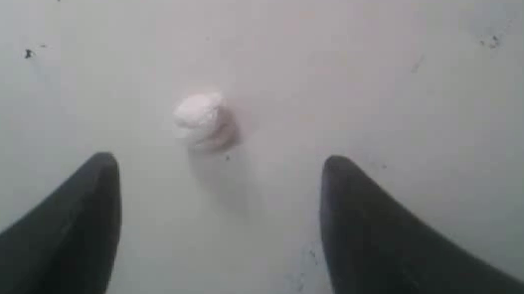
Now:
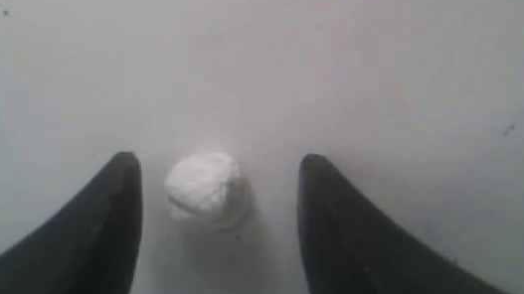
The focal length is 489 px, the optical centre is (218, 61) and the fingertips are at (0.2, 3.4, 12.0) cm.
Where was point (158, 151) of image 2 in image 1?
[167, 93]
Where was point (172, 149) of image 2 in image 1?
[177, 91]
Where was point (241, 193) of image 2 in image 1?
[228, 120]
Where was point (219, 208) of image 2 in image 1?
[212, 129]
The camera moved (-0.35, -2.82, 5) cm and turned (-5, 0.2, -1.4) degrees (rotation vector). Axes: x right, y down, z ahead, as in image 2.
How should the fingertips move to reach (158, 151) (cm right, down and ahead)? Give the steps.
Same point in image 1: (167, 93)
Lens distortion: small
With the camera's turn undone = (167, 93) rotated by (5, -0.2, 1.4) degrees = (165, 49)
Shift in y = 49 − 151 = -102 px
Pixels from centre = 49 − 61 = -12 px
Depth = (focal length × move down − pixels from centre × move ahead) ÷ shift = (489 × (-2.82) − (-12) × 5) ÷ (-102) = (-1378.98 − (-60)) ÷ (-102) = -1318.98 ÷ (-102) = 12.9 cm
Right of the camera = (x − centre x) × depth ÷ focal length = (158 − 218) × 12.9 ÷ 489 = -1.6 cm
Down from the camera = (y − centre y) × depth ÷ focal length = (151 − 61) × 12.9 ÷ 489 = 2.4 cm
From the fingertips = (right, down, depth) − fingertips = (-1.6, 2.4, 12.9) − (0.2, 3.4, 12.0) = (-1.8, -1.0, 0.9) cm
Would closing now pinch that exact spot? maybe
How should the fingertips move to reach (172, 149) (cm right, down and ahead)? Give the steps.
Same point in image 1: (177, 91)
Lens distortion: small
With the camera's turn undone = (177, 91) rotated by (5, -0.2, 1.4) degrees = (175, 47)
Shift in y = 47 − 149 = -102 px
Pixels from centre = 47 − 61 = -14 px
Depth = (focal length × move down − pixels from centre × move ahead) ÷ shift = (489 × (-2.82) − (-14) × 5) ÷ (-102) = (-1378.98 − (-70)) ÷ (-102) = -1308.98 ÷ (-102) = 12.8 cm
Right of the camera = (x − centre x) × depth ÷ focal length = (172 − 218) × 12.8 ÷ 489 = -1.2 cm
Down from the camera = (y − centre y) × depth ÷ focal length = (149 − 61) × 12.8 ÷ 489 = 2.3 cm
From the fingertips = (right, down, depth) − fingertips = (-1.2, 2.3, 12.8) − (0.2, 3.4, 12.0) = (-1.4, -1.1, 0.8) cm
Would closing now pinch that exact spot? maybe
